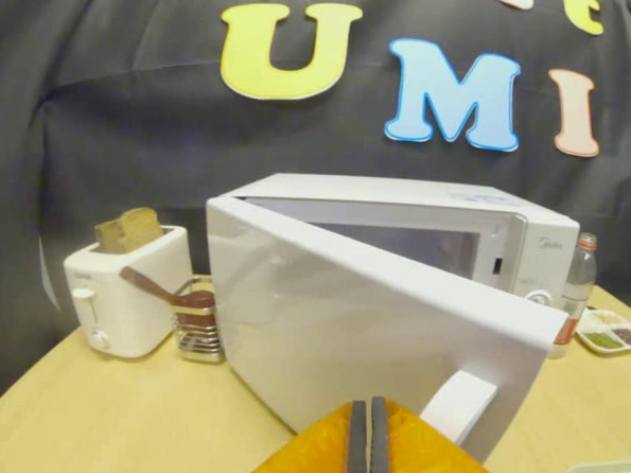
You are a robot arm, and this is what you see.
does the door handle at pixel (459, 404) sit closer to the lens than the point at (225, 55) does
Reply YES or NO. YES
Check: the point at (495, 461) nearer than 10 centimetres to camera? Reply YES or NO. NO
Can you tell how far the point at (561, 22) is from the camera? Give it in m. 0.667 metres
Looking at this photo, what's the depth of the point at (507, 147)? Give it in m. 0.776 metres
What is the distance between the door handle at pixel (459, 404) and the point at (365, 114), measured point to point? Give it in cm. 78.2 centimetres
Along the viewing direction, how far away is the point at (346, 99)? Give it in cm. 76.6 centimetres
